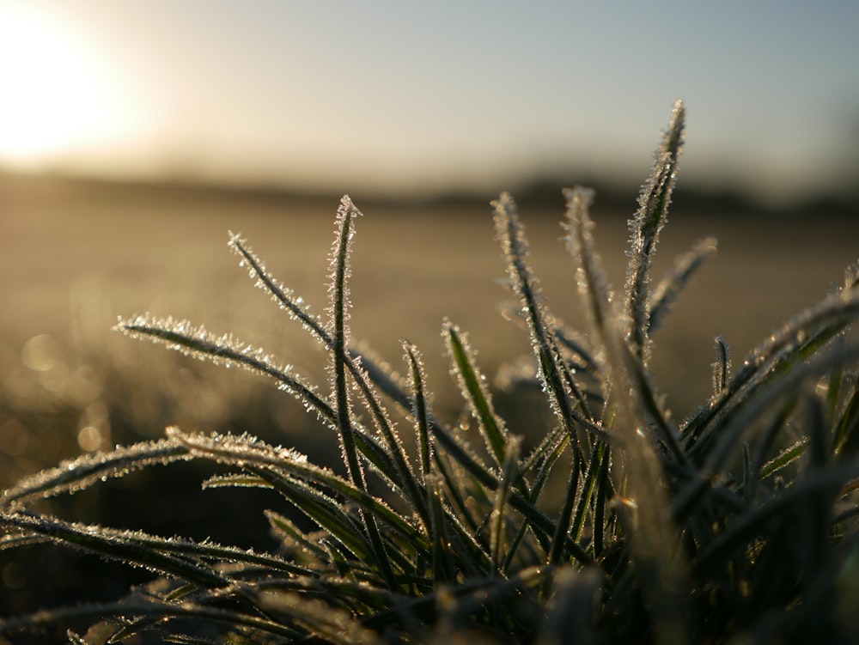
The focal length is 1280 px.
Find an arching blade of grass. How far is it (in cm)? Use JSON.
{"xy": [348, 359], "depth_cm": 16.0}
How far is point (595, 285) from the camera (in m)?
0.138
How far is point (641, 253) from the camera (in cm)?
15.8
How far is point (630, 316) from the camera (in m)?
0.159
